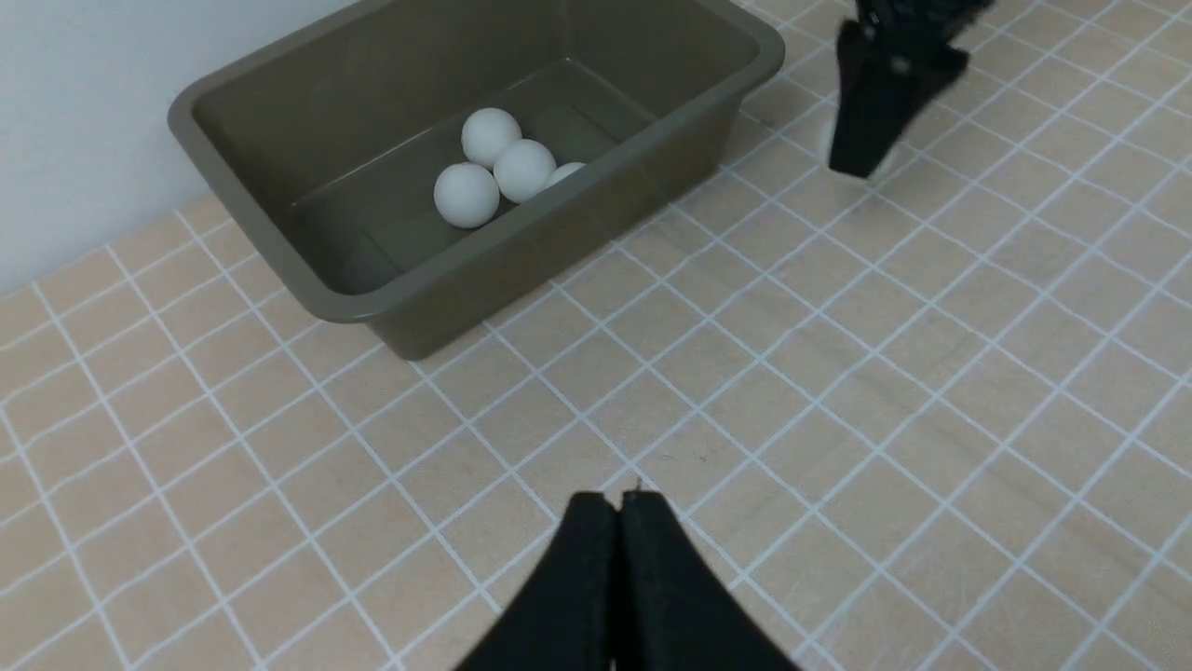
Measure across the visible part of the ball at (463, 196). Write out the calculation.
Physical size ~ 3.9 cm
Edges: (434, 196), (499, 196)
Size in the image = 499 - 434 = 65 px
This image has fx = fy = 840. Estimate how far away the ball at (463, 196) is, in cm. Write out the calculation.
Depth = focal length * physical size / size in the image = 840 * 3.9 / 65 = 50.4 cm
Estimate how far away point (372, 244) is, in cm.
53.0
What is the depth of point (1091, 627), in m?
0.36
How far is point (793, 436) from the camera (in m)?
0.43
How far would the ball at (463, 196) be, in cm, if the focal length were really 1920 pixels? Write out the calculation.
Depth = focal length * physical size / size in the image = 1920 * 3.9 / 65 = 115.2 cm
